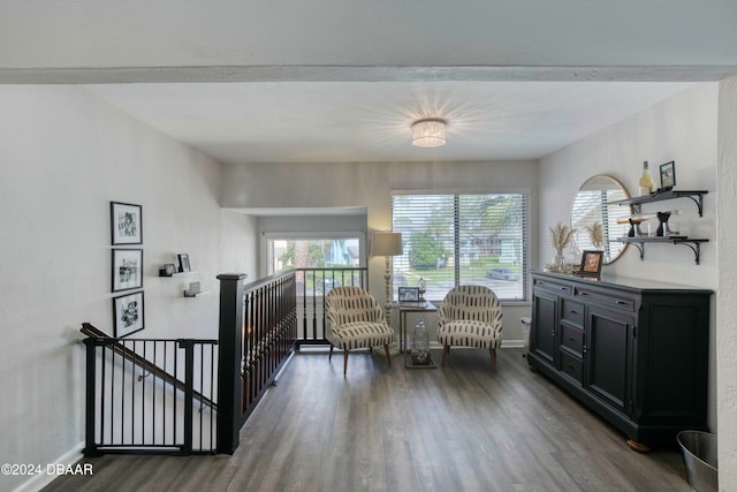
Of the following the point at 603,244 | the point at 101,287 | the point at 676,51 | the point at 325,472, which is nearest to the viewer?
the point at 676,51

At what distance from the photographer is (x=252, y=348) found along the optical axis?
8.65 ft

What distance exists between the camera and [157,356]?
3.04m

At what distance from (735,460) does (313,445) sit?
6.76 feet

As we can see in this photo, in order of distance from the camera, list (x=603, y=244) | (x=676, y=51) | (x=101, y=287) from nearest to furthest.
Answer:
(x=676, y=51) < (x=101, y=287) < (x=603, y=244)

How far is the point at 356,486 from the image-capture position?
6.16 feet

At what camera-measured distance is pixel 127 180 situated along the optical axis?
266cm

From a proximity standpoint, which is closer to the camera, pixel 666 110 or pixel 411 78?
pixel 411 78

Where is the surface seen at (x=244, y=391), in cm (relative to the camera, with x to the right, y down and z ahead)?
(-90, 106, 249)

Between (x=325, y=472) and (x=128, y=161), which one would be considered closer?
(x=325, y=472)

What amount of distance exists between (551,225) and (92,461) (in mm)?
4648

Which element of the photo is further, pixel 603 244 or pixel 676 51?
pixel 603 244

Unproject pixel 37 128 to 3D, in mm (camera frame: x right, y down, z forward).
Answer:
(-1853, -657, 1913)

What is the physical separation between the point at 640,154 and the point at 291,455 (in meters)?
3.42

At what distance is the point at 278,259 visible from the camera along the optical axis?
5914 millimetres

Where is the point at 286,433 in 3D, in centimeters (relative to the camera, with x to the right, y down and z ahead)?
(-58, 132, 240)

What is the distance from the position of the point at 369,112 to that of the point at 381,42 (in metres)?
1.52

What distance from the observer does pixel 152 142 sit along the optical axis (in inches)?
118

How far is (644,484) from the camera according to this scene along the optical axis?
1897 mm

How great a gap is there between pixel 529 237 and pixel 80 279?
179 inches

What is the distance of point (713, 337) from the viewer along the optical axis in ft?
6.82

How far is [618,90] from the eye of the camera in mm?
2363

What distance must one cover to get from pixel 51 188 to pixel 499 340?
3.73m
